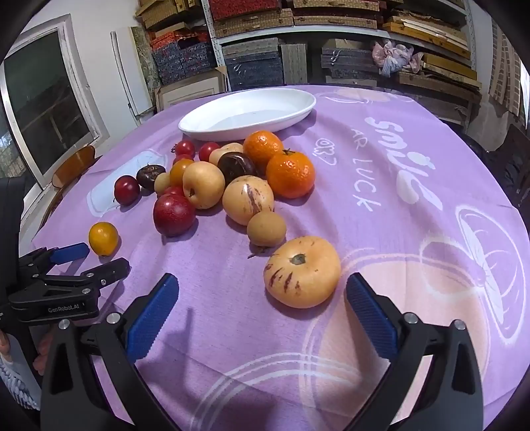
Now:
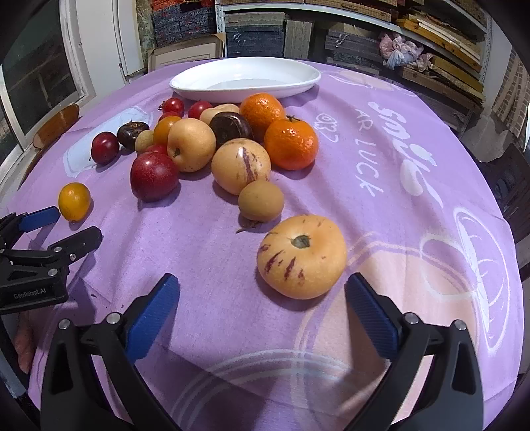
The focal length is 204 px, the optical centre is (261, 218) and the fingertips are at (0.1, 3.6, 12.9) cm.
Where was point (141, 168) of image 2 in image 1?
[163, 209]
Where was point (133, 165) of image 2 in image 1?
[155, 206]
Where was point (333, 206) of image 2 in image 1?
[332, 226]
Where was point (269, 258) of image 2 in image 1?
[272, 274]
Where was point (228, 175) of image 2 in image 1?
[236, 209]
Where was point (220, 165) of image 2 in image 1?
[229, 201]
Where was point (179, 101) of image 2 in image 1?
[190, 143]
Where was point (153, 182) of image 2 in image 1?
[173, 220]
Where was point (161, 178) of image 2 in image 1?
[180, 216]
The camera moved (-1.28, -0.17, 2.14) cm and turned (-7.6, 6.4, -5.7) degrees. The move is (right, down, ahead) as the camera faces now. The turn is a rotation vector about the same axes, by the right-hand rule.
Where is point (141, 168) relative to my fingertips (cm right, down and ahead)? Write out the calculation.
Match in image 1: (163, 209)
Lens distortion: too large to triangulate
Estimated depth ≈ 12.4 cm
Right of the camera ≈ -8.5 cm
Down from the camera ≈ -3.5 cm
From the fingertips = (right, down, depth) - fingertips = (-8.5, -3.5, 12.4) - (0.1, 3.6, 12.9) = (-8.6, -7.1, -0.5) cm
Would the fingertips close on that exact spot? no
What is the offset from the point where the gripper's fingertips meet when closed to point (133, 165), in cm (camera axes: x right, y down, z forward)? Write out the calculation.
Match in image 1: (155, 206)
Lens distortion: too large to triangulate
Estimated depth ≈ 12.7 cm
Right of the camera ≈ -9.6 cm
Down from the camera ≈ -4.0 cm
From the fingertips = (right, down, depth) - fingertips = (-9.6, -4.0, 12.7) - (0.1, 3.6, 12.9) = (-9.7, -7.6, -0.2) cm
Would the fingertips close on that exact spot? no
